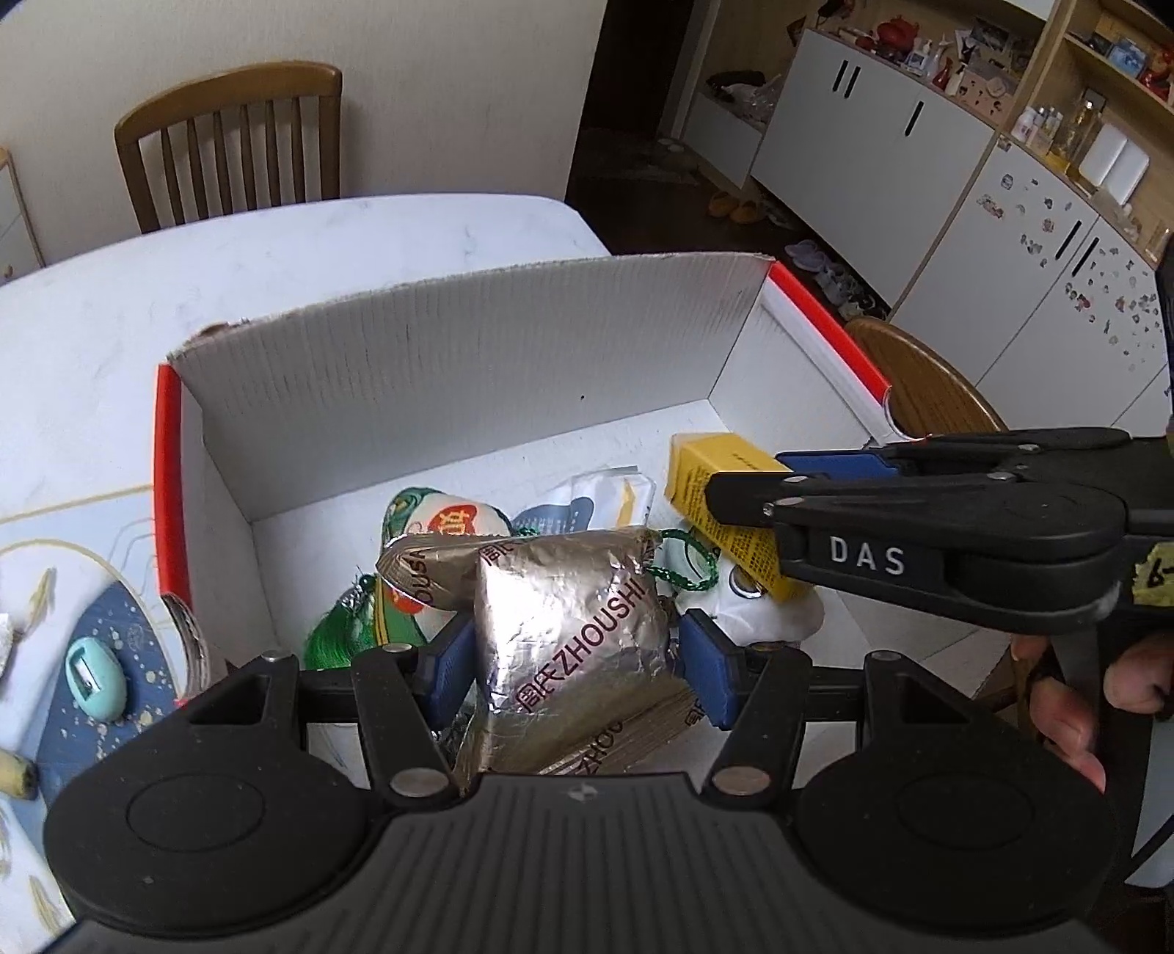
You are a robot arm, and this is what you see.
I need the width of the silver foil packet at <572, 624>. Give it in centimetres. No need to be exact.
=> approximately 5 centimetres
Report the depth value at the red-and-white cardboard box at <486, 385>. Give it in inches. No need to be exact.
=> approximately 10 inches
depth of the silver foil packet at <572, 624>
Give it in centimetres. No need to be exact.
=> approximately 13 centimetres
